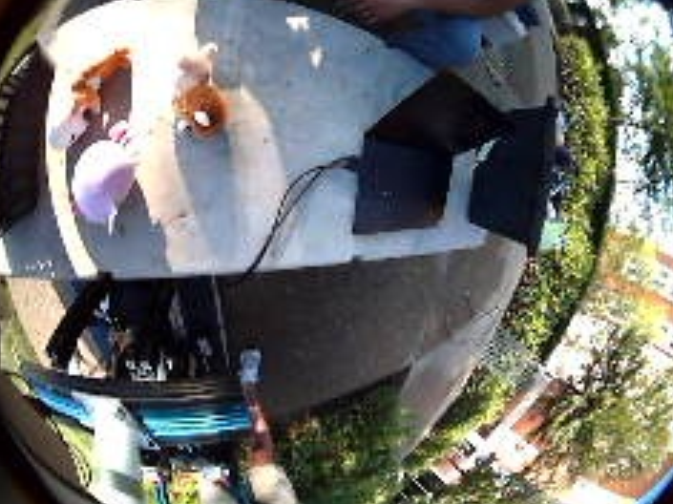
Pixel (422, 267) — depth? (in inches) Pixel (422, 267) sits about 60.6 in away.
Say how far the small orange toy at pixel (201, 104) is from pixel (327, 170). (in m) It comes to 0.275 m.
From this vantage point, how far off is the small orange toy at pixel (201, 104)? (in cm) Depth: 25.0 cm.
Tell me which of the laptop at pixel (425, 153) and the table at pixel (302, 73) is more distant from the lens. Looks like the laptop.
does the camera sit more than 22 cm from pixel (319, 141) Yep.
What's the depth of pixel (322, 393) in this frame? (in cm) About 155.0 cm.
